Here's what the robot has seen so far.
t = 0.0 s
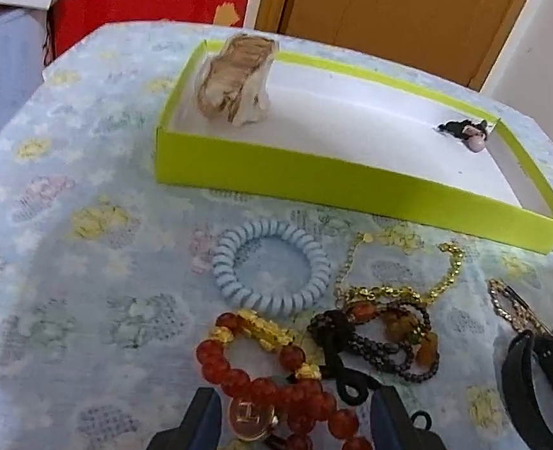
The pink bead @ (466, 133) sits 33cm from the camera.
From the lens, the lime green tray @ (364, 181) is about 21cm away.
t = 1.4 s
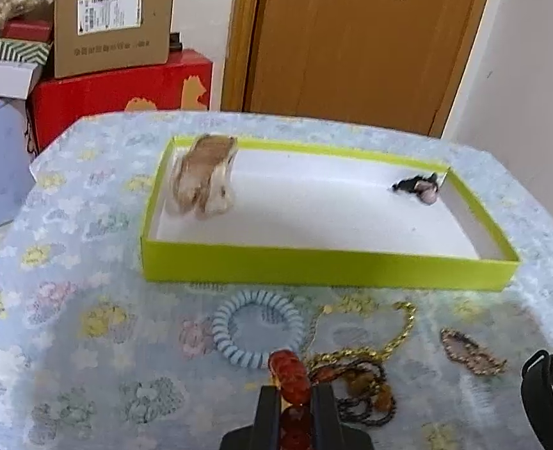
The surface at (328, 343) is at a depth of 22cm.
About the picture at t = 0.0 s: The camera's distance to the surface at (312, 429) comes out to 12cm.
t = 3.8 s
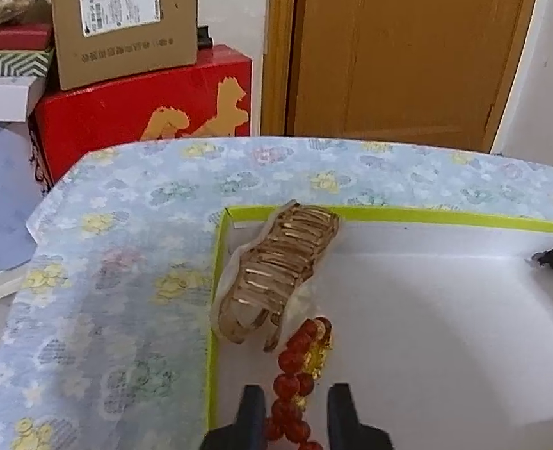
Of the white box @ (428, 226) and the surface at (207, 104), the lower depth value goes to the white box @ (428, 226).
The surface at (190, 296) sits 21cm from the camera.
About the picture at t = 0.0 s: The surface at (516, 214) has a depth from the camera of 22cm.
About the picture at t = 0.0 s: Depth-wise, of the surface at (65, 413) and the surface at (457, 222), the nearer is the surface at (65, 413).
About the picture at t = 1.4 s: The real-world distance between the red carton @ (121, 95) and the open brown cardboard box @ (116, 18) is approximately 17cm.
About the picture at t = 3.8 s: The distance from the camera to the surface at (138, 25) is 58cm.
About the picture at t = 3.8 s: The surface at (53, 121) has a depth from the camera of 58cm.
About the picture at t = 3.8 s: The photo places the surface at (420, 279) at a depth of 22cm.
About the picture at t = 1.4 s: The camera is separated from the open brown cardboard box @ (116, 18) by 68cm.
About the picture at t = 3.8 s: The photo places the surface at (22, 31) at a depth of 46cm.
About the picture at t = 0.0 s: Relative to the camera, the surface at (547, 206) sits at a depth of 26cm.
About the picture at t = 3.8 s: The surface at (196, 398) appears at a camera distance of 16cm.
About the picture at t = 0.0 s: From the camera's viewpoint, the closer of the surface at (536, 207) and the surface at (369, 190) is the surface at (369, 190).
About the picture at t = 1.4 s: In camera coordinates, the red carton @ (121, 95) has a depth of 77cm.
